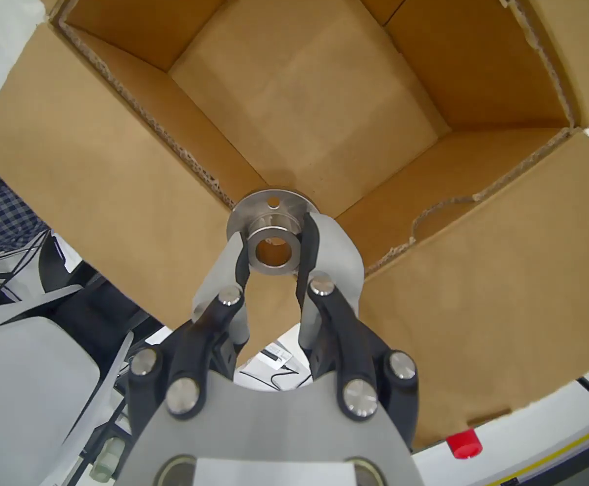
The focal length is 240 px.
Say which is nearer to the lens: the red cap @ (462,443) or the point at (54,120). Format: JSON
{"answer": "point at (54,120)"}
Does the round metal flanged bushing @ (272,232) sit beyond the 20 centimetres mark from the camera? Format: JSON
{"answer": false}
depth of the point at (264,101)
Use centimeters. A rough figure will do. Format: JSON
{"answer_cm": 28}
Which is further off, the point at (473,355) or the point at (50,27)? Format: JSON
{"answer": "point at (473,355)"}
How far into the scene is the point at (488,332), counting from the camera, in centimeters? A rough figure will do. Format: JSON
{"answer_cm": 20}
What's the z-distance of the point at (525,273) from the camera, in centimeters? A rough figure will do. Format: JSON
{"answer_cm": 18}
